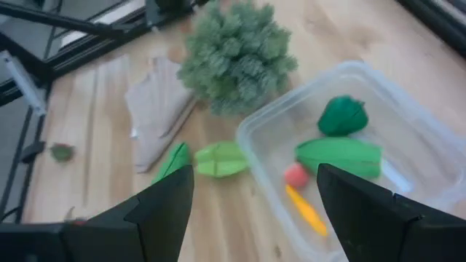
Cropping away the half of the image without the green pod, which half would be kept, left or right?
right
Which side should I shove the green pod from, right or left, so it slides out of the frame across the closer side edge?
left
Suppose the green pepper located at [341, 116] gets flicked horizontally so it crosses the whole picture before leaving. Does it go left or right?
left
